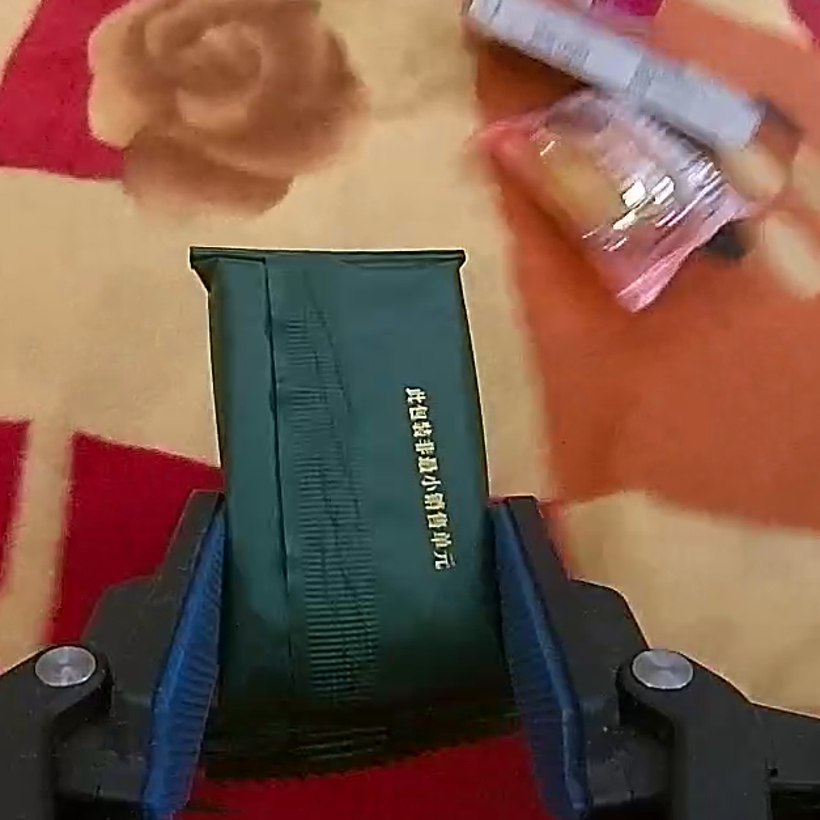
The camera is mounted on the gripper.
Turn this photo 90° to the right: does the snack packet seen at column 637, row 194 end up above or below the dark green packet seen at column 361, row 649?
Below
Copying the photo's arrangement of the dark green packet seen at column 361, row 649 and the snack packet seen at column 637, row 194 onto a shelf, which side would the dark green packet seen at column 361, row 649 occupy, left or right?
Left
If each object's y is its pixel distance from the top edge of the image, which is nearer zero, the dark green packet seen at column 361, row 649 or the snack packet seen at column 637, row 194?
The snack packet
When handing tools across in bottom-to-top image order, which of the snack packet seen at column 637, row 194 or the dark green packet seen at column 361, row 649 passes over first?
The dark green packet
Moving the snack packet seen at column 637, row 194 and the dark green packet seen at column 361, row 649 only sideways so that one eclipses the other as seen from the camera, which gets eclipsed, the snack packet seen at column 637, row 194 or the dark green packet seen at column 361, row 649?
The snack packet
